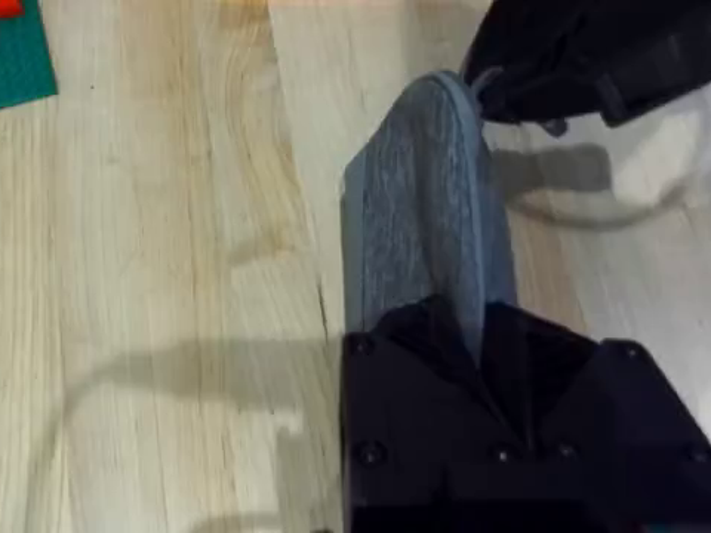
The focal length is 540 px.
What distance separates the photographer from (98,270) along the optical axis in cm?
28.6

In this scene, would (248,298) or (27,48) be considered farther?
(27,48)

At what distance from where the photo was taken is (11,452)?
0.260 m

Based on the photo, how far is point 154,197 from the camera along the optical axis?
0.298 metres

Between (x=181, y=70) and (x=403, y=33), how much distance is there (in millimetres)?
136

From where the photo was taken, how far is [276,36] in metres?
0.327

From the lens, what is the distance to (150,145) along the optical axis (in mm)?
305

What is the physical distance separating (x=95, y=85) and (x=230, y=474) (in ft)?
0.770

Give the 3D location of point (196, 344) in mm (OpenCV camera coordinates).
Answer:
(-84, 41, 279)

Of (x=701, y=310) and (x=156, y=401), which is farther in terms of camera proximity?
(x=701, y=310)

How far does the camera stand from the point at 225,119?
12.28 inches

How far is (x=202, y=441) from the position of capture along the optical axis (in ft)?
0.876

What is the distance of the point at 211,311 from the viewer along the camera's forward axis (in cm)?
28.3

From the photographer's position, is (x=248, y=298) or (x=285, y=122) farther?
(x=285, y=122)

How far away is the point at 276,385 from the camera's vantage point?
276mm

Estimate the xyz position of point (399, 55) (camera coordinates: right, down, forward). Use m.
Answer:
(0.026, -0.127, 0.328)

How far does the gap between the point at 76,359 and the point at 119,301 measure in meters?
0.036

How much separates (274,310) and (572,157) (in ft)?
0.627

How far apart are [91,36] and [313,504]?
29.8 centimetres

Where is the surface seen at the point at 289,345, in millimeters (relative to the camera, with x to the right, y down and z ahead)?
(-35, 42, 281)

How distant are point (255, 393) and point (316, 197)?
11.1cm
